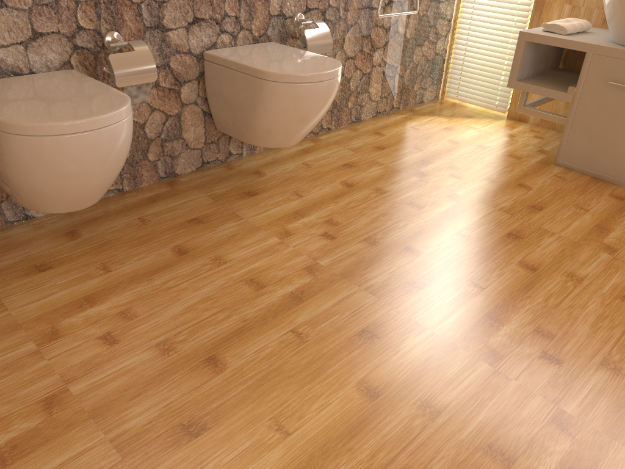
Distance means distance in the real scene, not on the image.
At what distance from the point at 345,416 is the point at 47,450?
641 millimetres

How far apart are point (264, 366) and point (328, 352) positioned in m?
0.17

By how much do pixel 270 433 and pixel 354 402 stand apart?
22 centimetres

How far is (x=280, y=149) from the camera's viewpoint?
2.64m

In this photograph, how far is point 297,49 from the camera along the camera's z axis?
224cm

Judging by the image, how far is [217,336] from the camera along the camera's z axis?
146 cm

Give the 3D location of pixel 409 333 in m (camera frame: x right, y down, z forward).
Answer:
(0.27, 0.28, 1.51)

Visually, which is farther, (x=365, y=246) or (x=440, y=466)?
(x=365, y=246)

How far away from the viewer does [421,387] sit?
1.34m

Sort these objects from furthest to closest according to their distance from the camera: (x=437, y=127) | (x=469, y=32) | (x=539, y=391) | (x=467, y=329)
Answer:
(x=469, y=32) → (x=437, y=127) → (x=467, y=329) → (x=539, y=391)

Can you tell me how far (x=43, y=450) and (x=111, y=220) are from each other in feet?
3.27

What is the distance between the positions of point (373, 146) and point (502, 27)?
1156mm

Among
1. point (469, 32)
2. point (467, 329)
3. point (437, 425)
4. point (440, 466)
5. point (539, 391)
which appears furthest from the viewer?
point (469, 32)

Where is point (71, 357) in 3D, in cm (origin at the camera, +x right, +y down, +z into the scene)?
(-61, 31, 137)

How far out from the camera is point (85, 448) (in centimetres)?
114

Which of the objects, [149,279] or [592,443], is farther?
[149,279]

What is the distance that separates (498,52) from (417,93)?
51 centimetres

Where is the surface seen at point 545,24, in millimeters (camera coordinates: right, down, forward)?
(1105, -992, 2562)

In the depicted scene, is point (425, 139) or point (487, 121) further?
point (487, 121)

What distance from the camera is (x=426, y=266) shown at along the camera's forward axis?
1809mm

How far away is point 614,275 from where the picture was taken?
1820 millimetres

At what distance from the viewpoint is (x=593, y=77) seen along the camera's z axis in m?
2.40

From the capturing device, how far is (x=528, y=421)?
4.14ft
